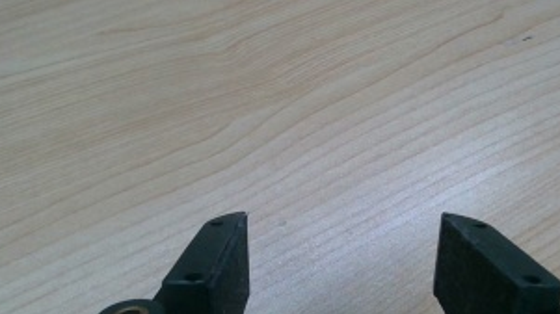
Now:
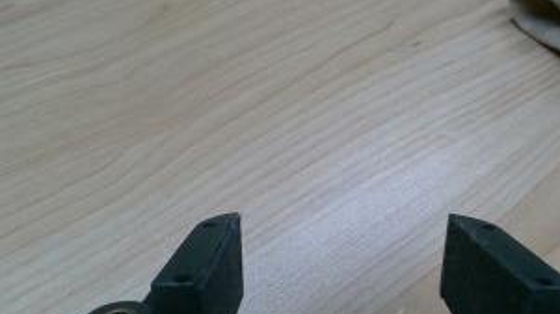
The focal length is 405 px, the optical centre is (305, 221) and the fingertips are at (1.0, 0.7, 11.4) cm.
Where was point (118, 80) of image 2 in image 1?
[222, 51]
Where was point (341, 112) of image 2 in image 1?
[452, 101]
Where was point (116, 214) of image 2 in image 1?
[224, 183]
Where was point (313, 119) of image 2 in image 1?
[423, 106]
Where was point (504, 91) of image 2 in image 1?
out of view
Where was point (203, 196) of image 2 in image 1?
[313, 172]
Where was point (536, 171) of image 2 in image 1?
out of view
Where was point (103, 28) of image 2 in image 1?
out of view
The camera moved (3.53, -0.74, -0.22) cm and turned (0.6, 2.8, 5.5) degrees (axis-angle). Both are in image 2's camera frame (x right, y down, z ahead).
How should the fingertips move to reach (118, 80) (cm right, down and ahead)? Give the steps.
Same point in image 1: (222, 51)
Lens distortion: small
Without the rotation = (222, 51) rotated by (-0.6, -2.8, -5.5) degrees = (186, 64)
Parallax in x = 186 - 118 = 68 px
Pixels from centre = 186 - 305 = -119 px
Depth = (focal length × move right - pixels from centre × move ahead) / parallax = (405 × 3.53 - (-119) × (-0.22)) / 68 = (1429.65 - 26.18) / 68 = 1403.47 / 68 = 20.6 cm
Right of the camera = (x - centre x) × depth / focal length = (118 - 305) × 20.6 / 405 = -9.5 cm
Down from the camera = (y - centre y) × depth / focal length = (80 - 221) × 20.6 / 405 = -7.2 cm
Offset = (right, down, depth) - fingertips = (-9.5, -7.2, 20.6) - (1.0, 0.7, 11.4) = (-10.5, -7.9, 9.2) cm
Is that point where the fingertips would close? no
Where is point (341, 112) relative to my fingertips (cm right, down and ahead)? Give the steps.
Same point in image 1: (452, 101)
Lens distortion: small
Without the rotation = (452, 101) rotated by (-0.6, -2.8, -5.5) degrees = (418, 95)
Parallax in x = 418 - 341 = 77 px
Pixels from centre = 418 - 305 = 113 px
Depth = (focal length × move right - pixels from centre × move ahead) / parallax = (405 × 3.53 - 113 × (-0.22)) / 77 = (1429.65 - (-24.86)) / 77 = 1454.51 / 77 = 18.9 cm
Right of the camera = (x - centre x) × depth / focal length = (341 - 305) × 18.9 / 405 = 1.7 cm
Down from the camera = (y - centre y) × depth / focal length = (112 - 221) × 18.9 / 405 = -5.1 cm
Offset = (right, down, depth) - fingertips = (1.7, -5.1, 18.9) - (1.0, 0.7, 11.4) = (0.7, -5.8, 7.5) cm
Is that point where the fingertips would close? no
